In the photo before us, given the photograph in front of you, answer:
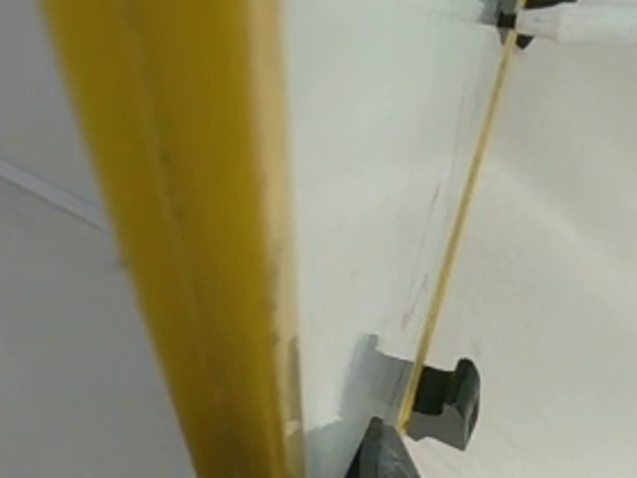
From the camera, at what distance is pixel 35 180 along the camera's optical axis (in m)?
0.228

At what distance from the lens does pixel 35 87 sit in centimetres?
23.9

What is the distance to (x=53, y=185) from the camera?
0.230 meters

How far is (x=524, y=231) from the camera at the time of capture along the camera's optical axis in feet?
1.015

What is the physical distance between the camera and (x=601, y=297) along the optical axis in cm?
32.0

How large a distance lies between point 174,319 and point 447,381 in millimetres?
196

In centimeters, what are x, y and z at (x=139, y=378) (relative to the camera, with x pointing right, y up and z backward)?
(-4.2, -3.3, -23.2)

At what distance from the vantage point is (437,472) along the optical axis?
0.267m

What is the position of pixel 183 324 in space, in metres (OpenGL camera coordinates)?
(-0.009, -0.006, -0.064)

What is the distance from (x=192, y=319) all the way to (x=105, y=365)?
0.171 meters

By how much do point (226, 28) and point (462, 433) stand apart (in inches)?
8.76

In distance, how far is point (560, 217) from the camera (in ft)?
1.047

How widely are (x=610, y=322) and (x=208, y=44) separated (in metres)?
0.290

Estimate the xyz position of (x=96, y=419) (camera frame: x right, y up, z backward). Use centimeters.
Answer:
(-5.1, -4.2, -22.3)

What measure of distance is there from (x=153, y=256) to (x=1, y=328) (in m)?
0.171

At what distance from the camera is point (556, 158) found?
325 millimetres

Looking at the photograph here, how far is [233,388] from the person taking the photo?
69 mm
